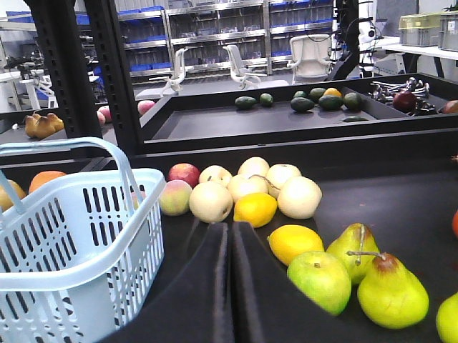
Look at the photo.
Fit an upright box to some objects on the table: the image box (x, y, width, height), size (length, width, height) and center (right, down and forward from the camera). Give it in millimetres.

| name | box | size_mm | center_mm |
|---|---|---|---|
| green pear | [357, 252, 72, 77] | [74, 36, 97] | [189, 152, 419] |

